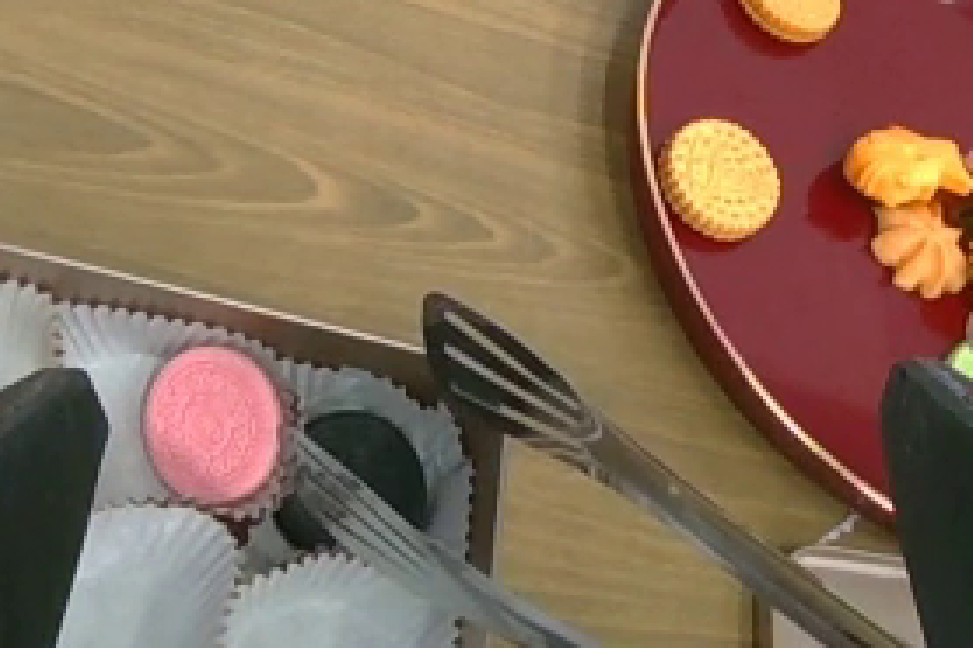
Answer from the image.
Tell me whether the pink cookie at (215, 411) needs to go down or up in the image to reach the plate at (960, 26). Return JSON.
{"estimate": "up"}

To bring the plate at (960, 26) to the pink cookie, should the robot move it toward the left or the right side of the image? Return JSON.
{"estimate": "left"}

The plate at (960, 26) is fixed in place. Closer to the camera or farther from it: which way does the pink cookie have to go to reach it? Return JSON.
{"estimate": "farther"}

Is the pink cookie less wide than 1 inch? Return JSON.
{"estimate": false}

